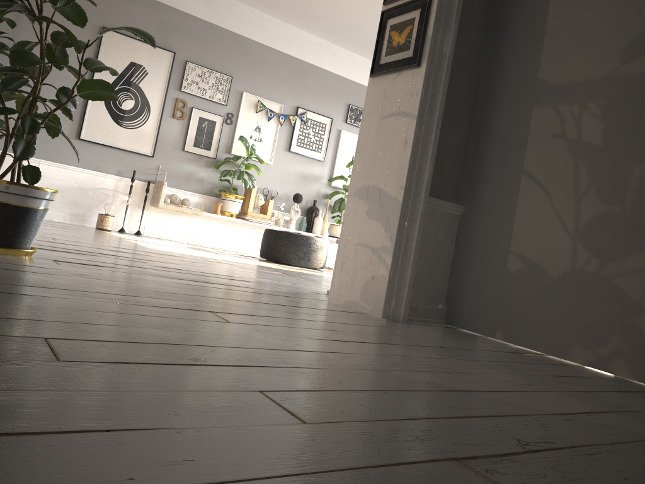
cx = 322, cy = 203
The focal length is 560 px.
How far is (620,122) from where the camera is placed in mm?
2239

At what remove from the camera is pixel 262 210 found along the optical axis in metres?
7.01

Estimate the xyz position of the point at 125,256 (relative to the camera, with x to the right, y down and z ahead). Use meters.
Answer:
(-1.13, 0.30, 3.18)

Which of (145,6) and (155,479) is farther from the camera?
(145,6)

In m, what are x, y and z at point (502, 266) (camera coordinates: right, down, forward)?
(0.83, 0.29, 2.56)

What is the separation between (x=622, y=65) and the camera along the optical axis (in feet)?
7.47

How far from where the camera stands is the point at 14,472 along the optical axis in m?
0.56

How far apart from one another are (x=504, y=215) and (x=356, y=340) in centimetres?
119

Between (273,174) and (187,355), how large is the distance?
611 cm

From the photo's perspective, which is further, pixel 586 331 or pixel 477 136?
pixel 477 136

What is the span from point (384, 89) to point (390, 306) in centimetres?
108

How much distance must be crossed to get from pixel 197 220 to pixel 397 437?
5999 millimetres

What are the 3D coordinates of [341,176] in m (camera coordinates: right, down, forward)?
(0.25, -0.37, 7.58)

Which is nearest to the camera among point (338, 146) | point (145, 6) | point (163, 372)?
point (163, 372)

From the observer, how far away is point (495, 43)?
9.35ft

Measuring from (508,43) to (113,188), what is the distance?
466 cm

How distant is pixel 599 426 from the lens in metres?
1.21

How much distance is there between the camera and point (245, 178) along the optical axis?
6997mm

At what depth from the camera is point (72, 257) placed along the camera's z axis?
2.62m

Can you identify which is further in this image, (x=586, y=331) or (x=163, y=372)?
(x=586, y=331)

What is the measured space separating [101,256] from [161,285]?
893 mm

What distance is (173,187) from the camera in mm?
6477

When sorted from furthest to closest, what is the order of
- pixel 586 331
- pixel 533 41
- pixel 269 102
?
pixel 269 102 > pixel 533 41 > pixel 586 331
